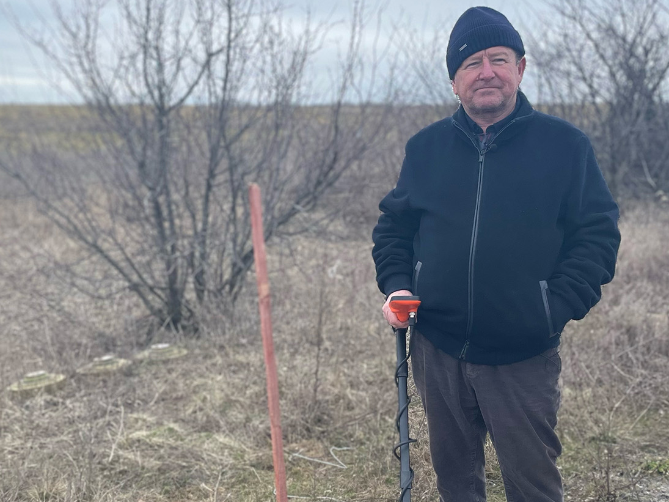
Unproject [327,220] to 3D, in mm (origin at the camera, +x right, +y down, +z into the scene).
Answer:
(-82, -314, 7980)

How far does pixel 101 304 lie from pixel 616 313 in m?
4.72

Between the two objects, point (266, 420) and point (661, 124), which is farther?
point (661, 124)

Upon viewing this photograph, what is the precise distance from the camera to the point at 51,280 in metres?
7.81

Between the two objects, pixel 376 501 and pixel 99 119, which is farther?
pixel 99 119

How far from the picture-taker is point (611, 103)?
1302cm

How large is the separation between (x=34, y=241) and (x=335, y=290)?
596cm

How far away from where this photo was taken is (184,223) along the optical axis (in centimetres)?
682

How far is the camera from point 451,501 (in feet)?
9.19

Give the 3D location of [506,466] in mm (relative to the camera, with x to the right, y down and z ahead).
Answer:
(590, 745, 2599)

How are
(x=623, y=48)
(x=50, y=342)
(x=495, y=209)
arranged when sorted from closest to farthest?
(x=495, y=209) → (x=50, y=342) → (x=623, y=48)

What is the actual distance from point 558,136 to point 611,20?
11294mm

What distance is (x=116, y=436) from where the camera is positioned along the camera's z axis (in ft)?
14.0

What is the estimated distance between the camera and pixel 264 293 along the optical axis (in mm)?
2627

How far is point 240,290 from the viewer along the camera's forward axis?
23.1 ft

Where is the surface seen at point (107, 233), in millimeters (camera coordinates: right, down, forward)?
(-2006, -156, 6517)

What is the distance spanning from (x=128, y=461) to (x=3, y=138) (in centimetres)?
439

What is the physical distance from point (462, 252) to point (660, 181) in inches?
465

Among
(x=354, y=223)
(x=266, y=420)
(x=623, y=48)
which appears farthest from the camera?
(x=623, y=48)

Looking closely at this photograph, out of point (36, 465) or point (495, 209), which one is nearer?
point (495, 209)

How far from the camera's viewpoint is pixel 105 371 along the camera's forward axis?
5.45m

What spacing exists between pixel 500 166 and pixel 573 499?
1972 mm

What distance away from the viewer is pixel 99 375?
5.41 m
